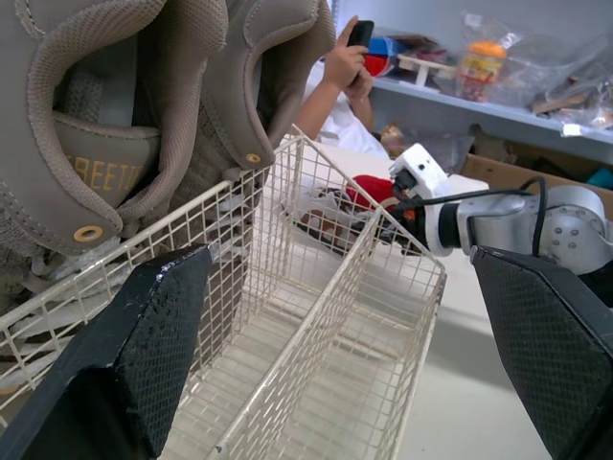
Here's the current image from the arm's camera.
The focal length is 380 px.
the point at (568, 367) range from camera ... 64 mm
the point at (580, 388) depth value ... 61 mm
farther item, the point at (517, 261) vs the point at (340, 146) ... the point at (340, 146)
